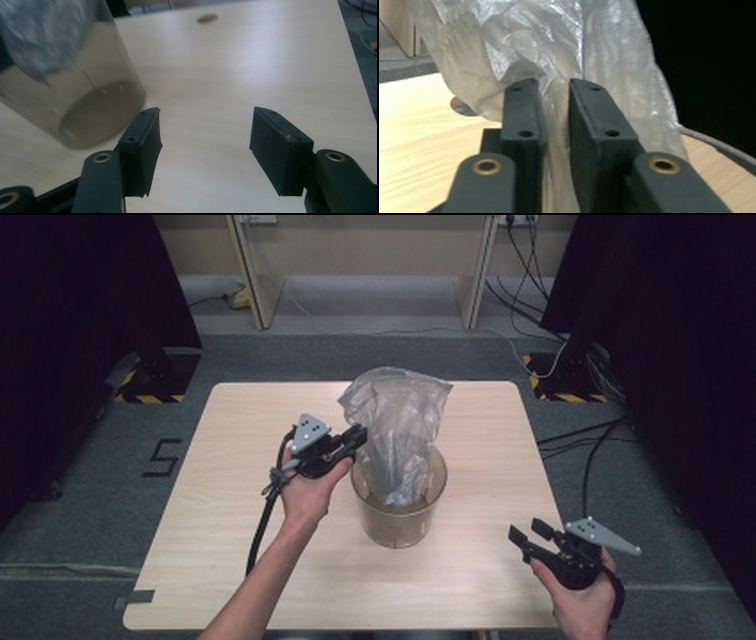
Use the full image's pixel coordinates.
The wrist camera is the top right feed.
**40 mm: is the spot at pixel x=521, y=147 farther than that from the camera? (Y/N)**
Y

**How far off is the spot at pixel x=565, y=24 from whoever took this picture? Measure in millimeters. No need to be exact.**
130 mm

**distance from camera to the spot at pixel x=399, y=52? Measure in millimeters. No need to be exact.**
1725 mm

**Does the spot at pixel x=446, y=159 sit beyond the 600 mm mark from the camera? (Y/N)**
N

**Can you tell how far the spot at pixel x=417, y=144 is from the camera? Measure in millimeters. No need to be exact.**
374 mm

